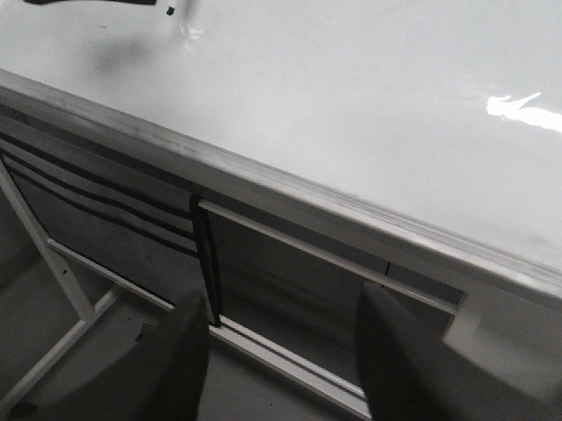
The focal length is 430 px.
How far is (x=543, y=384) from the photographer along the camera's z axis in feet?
1.35

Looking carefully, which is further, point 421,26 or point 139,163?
point 139,163

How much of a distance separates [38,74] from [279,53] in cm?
28.3

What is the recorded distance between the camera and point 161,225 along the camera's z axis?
1.852 feet

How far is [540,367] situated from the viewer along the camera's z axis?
0.40 meters

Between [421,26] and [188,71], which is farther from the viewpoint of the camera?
[188,71]

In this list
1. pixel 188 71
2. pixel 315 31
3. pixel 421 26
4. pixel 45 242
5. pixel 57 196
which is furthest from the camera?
pixel 45 242

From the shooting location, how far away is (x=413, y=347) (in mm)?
82

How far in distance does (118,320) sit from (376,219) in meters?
1.04

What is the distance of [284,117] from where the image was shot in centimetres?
35.4

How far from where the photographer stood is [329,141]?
34.1cm

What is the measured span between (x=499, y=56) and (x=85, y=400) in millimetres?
305

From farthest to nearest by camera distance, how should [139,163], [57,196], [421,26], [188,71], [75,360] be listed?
1. [75,360]
2. [57,196]
3. [139,163]
4. [188,71]
5. [421,26]

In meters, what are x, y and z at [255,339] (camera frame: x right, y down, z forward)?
(-0.045, 0.214, 0.664)

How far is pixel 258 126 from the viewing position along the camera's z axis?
365 millimetres

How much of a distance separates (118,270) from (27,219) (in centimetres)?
21.2

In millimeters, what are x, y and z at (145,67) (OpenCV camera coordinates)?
(-130, -124, 403)

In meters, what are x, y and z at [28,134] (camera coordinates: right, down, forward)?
(-0.355, -0.093, 0.602)

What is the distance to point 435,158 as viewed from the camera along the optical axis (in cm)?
31.1

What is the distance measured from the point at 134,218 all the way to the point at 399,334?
551 millimetres

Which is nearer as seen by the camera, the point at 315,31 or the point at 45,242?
the point at 315,31

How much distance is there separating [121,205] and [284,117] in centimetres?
32.5

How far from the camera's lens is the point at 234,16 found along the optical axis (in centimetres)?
35.9
